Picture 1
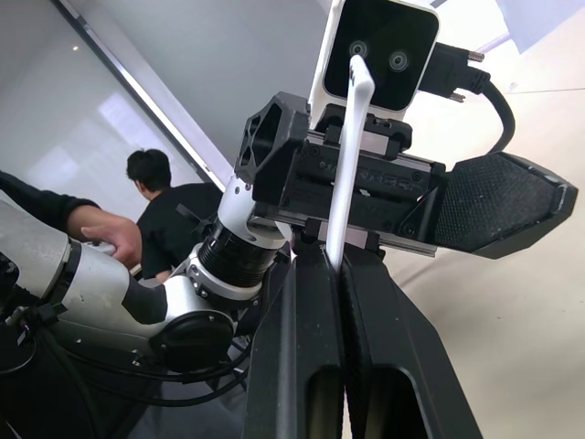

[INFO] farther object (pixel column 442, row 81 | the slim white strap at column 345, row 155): pixel column 442, row 81
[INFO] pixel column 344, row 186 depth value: 85 mm
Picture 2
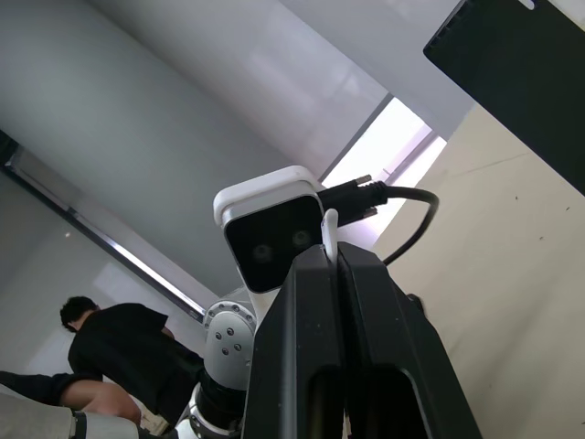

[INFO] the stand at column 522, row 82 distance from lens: 147 mm
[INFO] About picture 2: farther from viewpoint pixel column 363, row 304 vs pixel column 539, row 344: pixel column 539, row 344
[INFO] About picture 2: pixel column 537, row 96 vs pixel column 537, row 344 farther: pixel column 537, row 344
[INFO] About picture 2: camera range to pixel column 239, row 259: 163 mm
